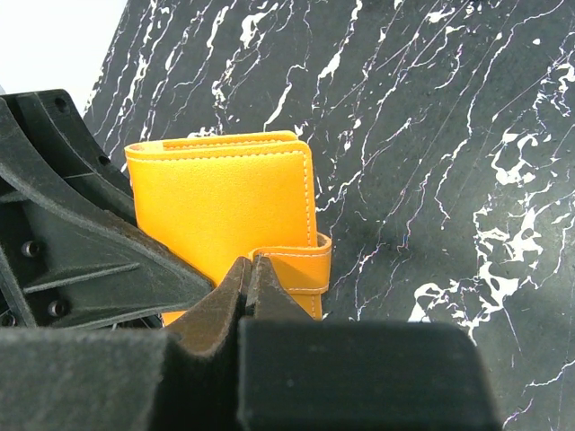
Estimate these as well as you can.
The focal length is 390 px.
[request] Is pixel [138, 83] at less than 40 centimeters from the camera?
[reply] No.
